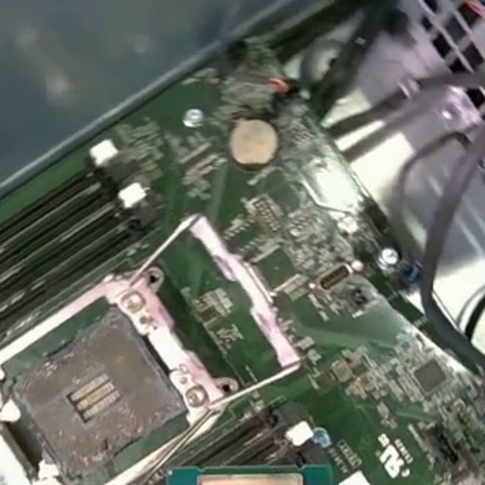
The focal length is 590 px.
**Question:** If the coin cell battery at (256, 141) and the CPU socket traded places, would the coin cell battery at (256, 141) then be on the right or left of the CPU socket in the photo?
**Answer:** left

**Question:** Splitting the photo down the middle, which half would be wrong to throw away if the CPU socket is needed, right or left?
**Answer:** left

